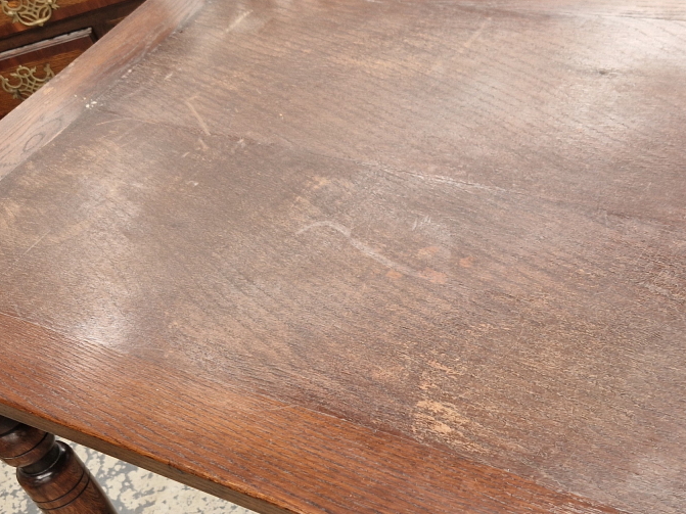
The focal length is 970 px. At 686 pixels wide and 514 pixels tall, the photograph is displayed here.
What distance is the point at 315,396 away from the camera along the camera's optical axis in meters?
0.78

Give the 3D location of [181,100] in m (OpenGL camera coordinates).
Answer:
(-0.19, 0.18, -1.19)

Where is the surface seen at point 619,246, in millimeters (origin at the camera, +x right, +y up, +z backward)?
(235, 9, -809)

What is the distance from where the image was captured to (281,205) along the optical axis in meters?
0.99

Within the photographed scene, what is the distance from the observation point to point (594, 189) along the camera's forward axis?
87 cm

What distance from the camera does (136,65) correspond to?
1.28 metres

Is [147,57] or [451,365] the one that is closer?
[451,365]

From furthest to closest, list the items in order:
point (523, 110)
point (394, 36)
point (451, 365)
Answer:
point (394, 36) > point (523, 110) > point (451, 365)

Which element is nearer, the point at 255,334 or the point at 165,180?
the point at 255,334

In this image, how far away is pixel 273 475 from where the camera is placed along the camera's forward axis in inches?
28.6

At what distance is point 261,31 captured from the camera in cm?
127

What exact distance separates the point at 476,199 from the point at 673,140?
19cm

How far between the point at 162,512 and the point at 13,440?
2.22 ft

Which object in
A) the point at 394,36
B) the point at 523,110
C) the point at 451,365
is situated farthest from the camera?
the point at 394,36

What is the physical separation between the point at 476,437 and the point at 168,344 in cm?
31

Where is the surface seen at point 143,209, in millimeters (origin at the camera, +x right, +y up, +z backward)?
(-205, 48, -1043)

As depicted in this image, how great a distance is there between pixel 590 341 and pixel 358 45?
0.57 m

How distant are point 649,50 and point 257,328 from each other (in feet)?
1.66

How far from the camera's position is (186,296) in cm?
92

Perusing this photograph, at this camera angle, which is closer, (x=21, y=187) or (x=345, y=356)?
(x=345, y=356)

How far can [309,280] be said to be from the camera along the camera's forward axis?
0.89 m

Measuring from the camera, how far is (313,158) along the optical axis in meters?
1.04

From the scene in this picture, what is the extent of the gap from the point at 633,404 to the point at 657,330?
8cm
